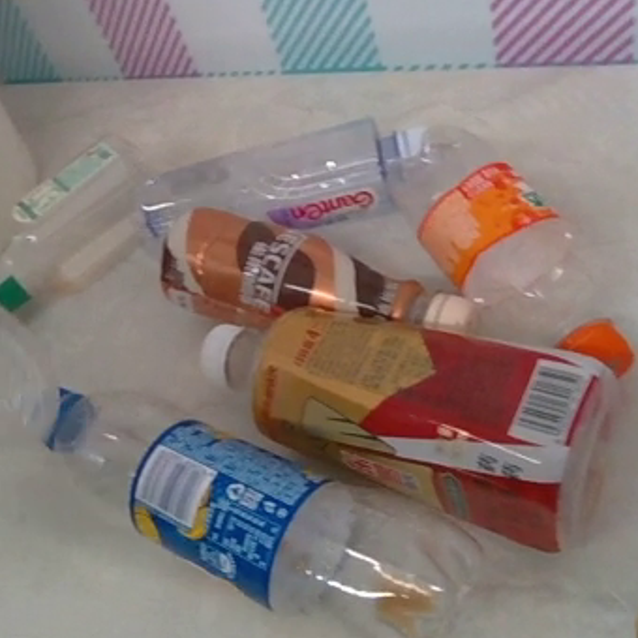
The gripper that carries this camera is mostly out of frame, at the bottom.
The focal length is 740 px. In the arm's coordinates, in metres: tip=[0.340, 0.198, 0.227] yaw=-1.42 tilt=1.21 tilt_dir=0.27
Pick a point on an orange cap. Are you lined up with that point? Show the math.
Orange cap: at (597, 340)
Where the gripper would land if lowered straight down: below the image
Gap right in the image ≈ 0.090 m
Gap up in the image ≈ 0.167 m
Image right, in the arm's axes = (cos(yaw), sin(yaw)) = (cos(-1.42), sin(-1.42)) = (0.150, -0.989)
Image up, in the arm's axes = (-sin(yaw), cos(yaw)) = (0.989, 0.150)
Move = gap right × image right + gap up × image up = 0.090 × (0.150, -0.989) + 0.167 × (0.989, 0.150) = (0.179, -0.064) m
Goal = tip + move = (0.340, 0.198) + (0.179, -0.064) = (0.519, 0.134) m
Length of the move = √(0.179² + (-0.064)²) = 0.190 m
Lined up (within 0.02 m)? 0.190 ≥ 0.02, so no
